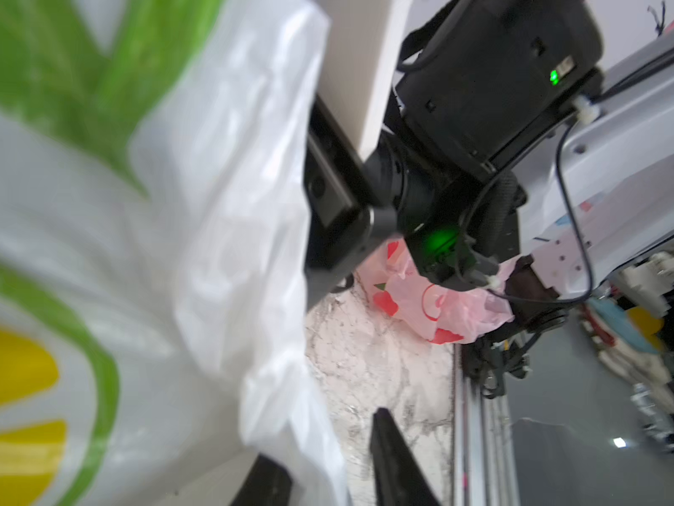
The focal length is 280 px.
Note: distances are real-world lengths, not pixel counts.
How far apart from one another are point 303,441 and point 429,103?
118 millimetres

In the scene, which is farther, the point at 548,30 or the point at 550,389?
the point at 550,389

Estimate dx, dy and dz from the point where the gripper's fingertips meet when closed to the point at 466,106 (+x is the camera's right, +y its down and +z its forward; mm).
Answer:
(52, -105, 18)

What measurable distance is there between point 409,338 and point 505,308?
0.125 m

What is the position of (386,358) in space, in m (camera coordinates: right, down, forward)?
(0.060, 0.121, 0.349)

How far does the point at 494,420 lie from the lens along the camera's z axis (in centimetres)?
38.0

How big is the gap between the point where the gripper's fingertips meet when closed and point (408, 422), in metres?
0.266

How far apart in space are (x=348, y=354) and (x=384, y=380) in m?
0.052

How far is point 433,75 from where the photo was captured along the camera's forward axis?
0.368 feet

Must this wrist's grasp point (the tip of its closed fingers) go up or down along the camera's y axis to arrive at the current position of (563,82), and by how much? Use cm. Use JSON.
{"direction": "up", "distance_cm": 11.0}

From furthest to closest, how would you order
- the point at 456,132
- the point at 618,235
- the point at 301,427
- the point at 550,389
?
the point at 550,389 → the point at 618,235 → the point at 456,132 → the point at 301,427

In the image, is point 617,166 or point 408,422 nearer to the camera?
point 617,166

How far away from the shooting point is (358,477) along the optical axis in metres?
0.256

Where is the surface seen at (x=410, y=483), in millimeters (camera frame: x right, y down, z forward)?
(16, 48, 63)

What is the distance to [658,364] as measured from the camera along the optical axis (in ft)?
2.268

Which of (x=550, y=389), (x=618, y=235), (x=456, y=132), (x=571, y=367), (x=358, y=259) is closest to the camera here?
(x=358, y=259)

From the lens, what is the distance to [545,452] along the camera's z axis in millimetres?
397

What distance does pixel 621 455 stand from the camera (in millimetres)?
478

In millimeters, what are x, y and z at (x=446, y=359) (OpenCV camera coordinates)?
(153, 140, 400)

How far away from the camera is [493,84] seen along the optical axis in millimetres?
108

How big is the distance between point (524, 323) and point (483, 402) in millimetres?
116

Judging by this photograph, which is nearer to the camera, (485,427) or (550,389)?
(485,427)

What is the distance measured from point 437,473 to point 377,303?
18.1 cm

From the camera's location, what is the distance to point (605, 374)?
1.999ft

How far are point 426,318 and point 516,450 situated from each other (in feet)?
0.686

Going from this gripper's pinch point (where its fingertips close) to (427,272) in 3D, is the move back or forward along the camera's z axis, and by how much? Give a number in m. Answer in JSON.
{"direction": "forward", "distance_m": 0.073}

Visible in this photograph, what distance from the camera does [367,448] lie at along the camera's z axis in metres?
0.276
